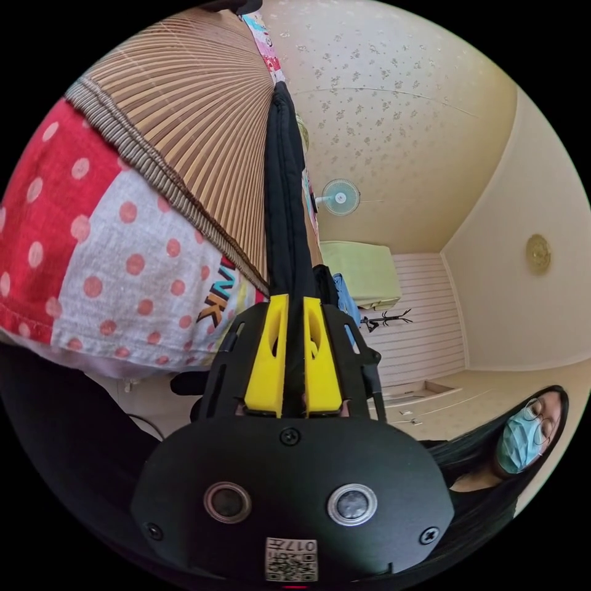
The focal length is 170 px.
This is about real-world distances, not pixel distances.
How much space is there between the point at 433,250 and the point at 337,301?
3528 millimetres

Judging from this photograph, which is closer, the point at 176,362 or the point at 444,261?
the point at 176,362

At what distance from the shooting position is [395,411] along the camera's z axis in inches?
61.00

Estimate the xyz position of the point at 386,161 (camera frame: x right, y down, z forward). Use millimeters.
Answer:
(974, -1568, 1391)

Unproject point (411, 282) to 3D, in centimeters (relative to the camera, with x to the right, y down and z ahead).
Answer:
(214.9, -39.1, 289.9)

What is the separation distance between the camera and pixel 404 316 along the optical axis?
9.171 feet

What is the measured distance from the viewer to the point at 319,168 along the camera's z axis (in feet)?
5.10

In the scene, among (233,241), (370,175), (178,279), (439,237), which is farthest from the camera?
(439,237)

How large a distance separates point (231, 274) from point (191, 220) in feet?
0.23

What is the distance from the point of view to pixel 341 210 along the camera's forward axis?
168.1cm

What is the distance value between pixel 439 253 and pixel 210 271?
4.25 meters

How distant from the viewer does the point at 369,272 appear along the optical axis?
8.612 ft

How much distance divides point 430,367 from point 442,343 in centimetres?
52.4

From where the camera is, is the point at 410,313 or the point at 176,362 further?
the point at 410,313

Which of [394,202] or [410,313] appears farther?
[410,313]

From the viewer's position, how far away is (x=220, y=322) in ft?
0.53

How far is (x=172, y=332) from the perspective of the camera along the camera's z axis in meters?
0.12

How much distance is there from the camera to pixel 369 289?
2.55 meters

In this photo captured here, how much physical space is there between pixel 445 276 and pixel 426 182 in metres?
2.11

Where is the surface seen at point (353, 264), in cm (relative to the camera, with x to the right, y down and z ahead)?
(87.3, -62.2, 265.5)

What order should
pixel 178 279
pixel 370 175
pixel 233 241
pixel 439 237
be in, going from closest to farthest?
1. pixel 178 279
2. pixel 233 241
3. pixel 370 175
4. pixel 439 237

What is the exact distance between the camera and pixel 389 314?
2834 mm

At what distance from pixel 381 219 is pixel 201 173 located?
9.060ft
